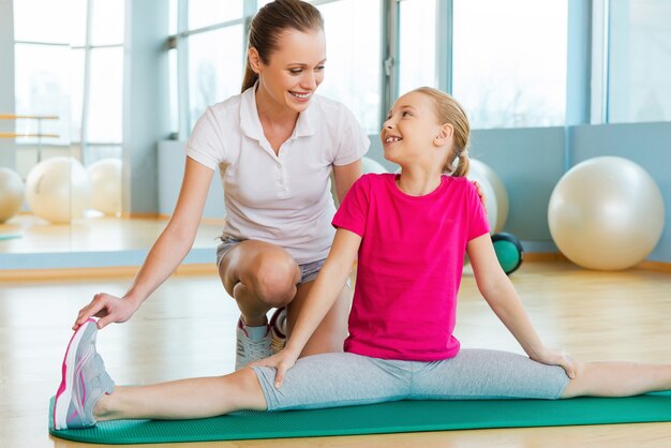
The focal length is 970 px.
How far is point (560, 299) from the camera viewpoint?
416cm

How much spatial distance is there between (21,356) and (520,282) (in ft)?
8.96

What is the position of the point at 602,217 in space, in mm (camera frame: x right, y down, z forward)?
(1402, -37, 5086)

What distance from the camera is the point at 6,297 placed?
4.15 metres

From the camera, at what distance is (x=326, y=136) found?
2.35 meters

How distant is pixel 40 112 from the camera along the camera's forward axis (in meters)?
5.09

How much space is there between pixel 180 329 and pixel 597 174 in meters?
2.73

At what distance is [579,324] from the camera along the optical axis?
3.46m

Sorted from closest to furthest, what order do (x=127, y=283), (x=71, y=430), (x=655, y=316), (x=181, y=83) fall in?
1. (x=71, y=430)
2. (x=655, y=316)
3. (x=127, y=283)
4. (x=181, y=83)

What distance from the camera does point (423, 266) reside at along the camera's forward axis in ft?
6.84

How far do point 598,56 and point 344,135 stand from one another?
4005 mm

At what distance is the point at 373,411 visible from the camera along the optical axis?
2.04 metres

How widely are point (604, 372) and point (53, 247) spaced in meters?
3.57

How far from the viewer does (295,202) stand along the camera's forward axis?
7.75ft

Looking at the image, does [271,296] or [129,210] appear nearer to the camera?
[271,296]

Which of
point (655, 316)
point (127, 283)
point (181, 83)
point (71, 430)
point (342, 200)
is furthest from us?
point (181, 83)

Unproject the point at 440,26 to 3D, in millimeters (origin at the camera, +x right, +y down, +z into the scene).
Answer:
(701, -1326, 6504)

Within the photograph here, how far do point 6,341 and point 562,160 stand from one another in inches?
155

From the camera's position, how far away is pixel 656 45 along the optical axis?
5496 millimetres

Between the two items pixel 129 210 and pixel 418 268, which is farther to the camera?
pixel 129 210

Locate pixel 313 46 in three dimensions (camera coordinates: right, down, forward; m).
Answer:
(-0.05, -0.39, 2.14)

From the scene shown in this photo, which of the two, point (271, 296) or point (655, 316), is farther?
point (655, 316)

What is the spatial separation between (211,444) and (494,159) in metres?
4.73
